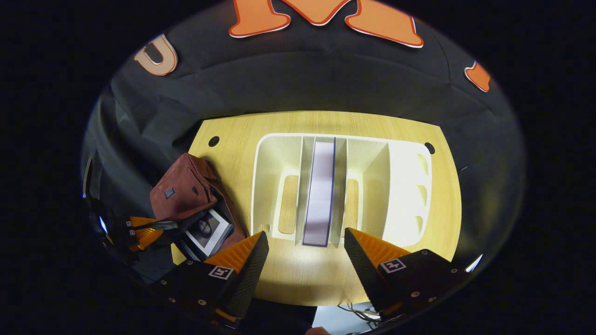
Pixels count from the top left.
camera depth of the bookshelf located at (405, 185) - 22.8 cm
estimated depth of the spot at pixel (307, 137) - 26.5 cm
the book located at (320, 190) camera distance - 17.6 cm
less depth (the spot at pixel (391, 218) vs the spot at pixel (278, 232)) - the spot at pixel (391, 218)
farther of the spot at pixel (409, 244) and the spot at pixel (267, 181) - the spot at pixel (267, 181)
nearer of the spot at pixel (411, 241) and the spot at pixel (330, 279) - the spot at pixel (411, 241)
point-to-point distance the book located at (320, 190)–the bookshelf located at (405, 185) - 17.7 cm
